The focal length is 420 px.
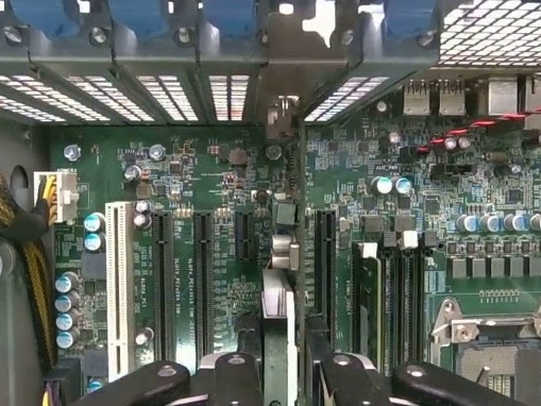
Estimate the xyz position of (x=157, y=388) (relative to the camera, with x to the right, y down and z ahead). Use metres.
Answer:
(-0.025, 0.041, 0.091)

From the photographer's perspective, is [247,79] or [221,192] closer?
[247,79]

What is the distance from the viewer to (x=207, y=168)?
21.2cm

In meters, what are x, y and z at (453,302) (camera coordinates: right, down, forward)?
(0.097, 0.053, 0.226)

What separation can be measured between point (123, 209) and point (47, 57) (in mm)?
105

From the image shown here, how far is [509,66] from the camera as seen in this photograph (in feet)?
0.603

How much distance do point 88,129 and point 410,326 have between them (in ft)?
0.639

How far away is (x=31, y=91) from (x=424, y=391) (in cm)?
14.1

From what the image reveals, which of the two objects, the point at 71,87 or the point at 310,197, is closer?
the point at 71,87

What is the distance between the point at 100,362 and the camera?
0.206m

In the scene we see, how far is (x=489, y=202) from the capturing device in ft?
0.741

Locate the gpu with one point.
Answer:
[280,305]

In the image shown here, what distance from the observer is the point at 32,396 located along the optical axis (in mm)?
197

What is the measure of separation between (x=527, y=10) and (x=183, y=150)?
0.152m

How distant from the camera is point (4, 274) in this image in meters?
0.165

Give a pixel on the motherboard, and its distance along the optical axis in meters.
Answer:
[429,212], 0.223 meters

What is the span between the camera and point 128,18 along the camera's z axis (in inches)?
3.57

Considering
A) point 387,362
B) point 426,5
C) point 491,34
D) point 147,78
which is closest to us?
point 426,5

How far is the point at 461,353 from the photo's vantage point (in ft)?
0.739
